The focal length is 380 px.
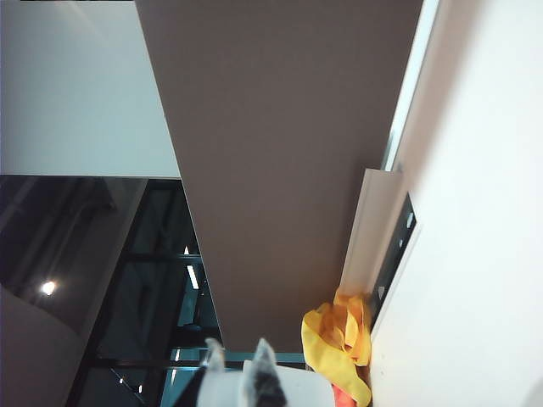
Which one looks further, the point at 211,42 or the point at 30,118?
the point at 30,118

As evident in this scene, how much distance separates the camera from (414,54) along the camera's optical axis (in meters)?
0.474

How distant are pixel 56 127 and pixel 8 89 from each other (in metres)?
0.271

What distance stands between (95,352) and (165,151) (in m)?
2.108

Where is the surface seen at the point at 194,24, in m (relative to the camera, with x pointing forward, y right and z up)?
(0.438, -0.092, 0.201)

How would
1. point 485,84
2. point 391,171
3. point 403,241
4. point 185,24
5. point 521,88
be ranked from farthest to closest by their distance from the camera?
1. point 391,171
2. point 403,241
3. point 185,24
4. point 485,84
5. point 521,88

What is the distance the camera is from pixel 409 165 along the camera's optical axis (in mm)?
533

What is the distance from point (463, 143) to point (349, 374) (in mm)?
547

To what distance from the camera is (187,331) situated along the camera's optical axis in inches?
208.71

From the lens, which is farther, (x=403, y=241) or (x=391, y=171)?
(x=391, y=171)

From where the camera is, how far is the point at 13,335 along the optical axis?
238.6 centimetres

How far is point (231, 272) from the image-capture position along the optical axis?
0.817 meters

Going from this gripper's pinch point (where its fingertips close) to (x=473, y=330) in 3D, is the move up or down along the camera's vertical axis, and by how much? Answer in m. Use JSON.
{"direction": "down", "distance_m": 0.079}

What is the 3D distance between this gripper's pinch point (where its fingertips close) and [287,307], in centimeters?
85.7

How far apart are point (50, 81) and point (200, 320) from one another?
13.720 feet

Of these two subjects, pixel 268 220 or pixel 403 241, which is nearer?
pixel 403 241

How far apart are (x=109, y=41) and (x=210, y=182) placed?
1470 mm

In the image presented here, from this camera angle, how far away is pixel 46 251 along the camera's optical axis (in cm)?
345.1

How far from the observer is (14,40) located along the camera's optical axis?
68.55 inches

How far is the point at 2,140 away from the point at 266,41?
2217 millimetres

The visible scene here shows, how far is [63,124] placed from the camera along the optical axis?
80.08 inches

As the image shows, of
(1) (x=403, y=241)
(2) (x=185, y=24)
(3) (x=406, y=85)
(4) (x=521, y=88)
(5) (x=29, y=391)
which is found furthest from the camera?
(5) (x=29, y=391)

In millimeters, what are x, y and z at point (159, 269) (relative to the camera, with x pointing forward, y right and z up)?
(5038, -1518, -872)

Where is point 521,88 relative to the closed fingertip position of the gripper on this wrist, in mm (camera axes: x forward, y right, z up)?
(188, 189, 121)

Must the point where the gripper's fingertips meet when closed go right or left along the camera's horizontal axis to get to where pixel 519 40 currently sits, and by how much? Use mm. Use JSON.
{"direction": "right", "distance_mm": 189}

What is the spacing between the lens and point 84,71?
1846 mm

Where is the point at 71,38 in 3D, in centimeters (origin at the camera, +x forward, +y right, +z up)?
(173.6, -91.7, 73.5)
